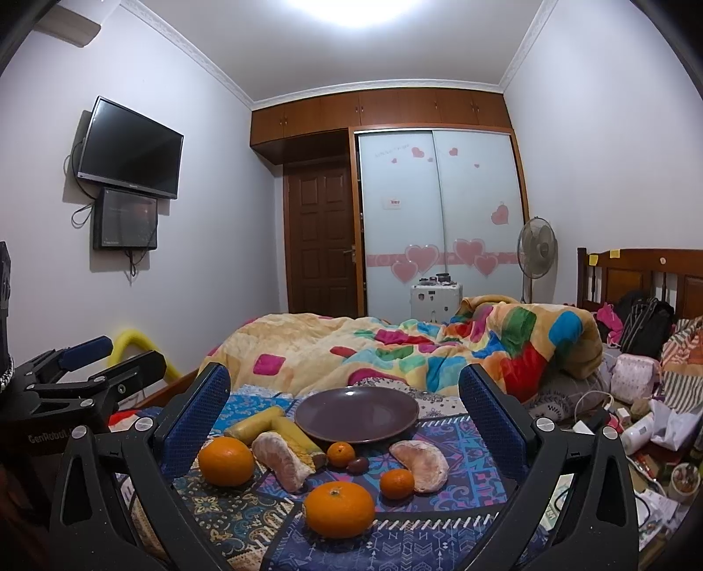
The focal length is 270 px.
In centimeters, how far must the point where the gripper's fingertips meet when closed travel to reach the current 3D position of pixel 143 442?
9.6

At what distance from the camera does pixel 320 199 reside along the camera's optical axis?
9.361 feet

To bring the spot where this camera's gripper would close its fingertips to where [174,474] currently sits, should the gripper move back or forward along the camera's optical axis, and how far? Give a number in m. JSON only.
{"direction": "back", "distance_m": 0.069}

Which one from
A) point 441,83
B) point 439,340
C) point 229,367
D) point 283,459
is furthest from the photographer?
point 441,83

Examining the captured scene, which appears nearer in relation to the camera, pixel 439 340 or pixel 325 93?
pixel 439 340

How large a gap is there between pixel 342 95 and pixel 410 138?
0.78 m

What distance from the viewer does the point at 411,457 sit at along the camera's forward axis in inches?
10.86

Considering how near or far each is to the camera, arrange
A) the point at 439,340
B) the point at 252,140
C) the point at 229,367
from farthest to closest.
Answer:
the point at 252,140, the point at 439,340, the point at 229,367

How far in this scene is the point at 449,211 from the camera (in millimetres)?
2070

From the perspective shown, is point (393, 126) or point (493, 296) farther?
point (393, 126)

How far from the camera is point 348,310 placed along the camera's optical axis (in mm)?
2882

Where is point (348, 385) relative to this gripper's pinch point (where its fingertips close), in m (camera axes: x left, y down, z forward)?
(-0.011, 0.187, 0.492)

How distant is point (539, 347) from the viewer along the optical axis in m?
0.55

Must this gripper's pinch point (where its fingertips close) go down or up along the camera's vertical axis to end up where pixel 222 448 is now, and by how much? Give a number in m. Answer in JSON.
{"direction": "down", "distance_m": 0.136}

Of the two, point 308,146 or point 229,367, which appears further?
point 308,146

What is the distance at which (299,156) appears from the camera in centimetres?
270.9

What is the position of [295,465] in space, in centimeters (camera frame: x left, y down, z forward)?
(5.2, 18.9, 24.8)

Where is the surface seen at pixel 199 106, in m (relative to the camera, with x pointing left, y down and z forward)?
(1.083, -1.387, 1.477)

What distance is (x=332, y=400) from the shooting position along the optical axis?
454 millimetres

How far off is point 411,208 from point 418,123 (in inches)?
31.56

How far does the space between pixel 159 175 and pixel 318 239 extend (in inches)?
74.88

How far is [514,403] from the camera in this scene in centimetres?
7.7

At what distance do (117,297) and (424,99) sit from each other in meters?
2.74

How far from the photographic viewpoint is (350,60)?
1.66 metres

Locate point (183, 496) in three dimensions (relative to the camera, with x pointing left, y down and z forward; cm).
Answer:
(17.7, 22.7, 19.7)

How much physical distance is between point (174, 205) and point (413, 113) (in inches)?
81.31

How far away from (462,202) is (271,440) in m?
2.25
